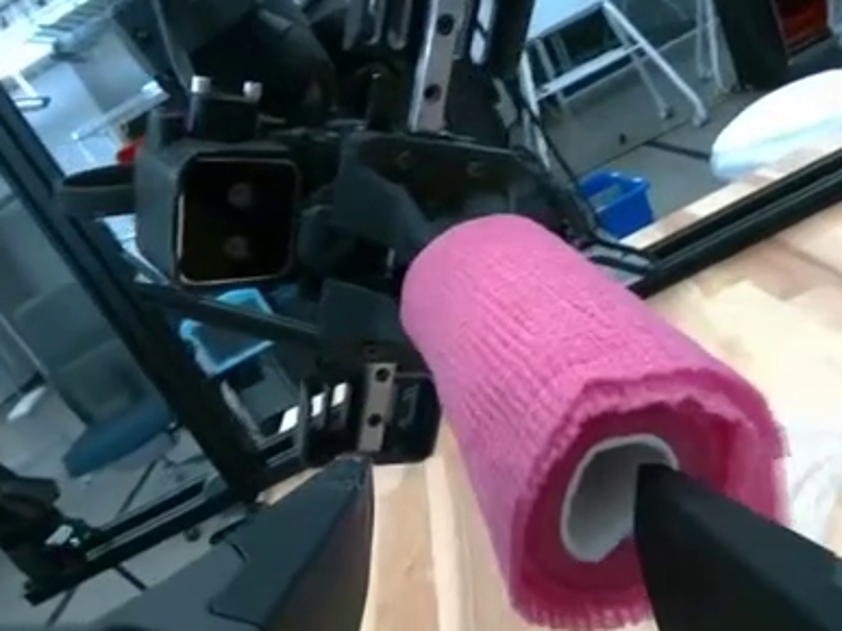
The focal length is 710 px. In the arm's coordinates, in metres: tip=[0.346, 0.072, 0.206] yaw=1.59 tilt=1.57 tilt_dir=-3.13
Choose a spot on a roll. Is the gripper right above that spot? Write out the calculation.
Roll: at (586, 397)
Spot straight below the gripper: (511, 483)
Offset right in the picture: about 0.016 m
Offset up in the picture: about -0.009 m, ignoring height (the point only appears above the landing spot because of the viewpoint)
Picture right, in the arm's axes = (cos(yaw), sin(yaw)) = (cos(1.59), sin(1.59)) = (-0.019, 1.000)
Picture up, in the arm's axes = (-sin(yaw), cos(yaw)) = (-1.000, -0.019)
Move = offset right * picture right + offset up * picture up = 0.016 * (-0.019, 1.000) + (-0.009) * (-1.000, -0.019) = (0.009, 0.016) m
Goal = tip + move = (0.346, 0.072) + (0.009, 0.016) = (0.355, 0.088) m
Length of the move = sqrt(0.009^2 + 0.016^2) = 0.018 m
Lined up (within 0.02 m)? 0.018 < 0.02, so yes
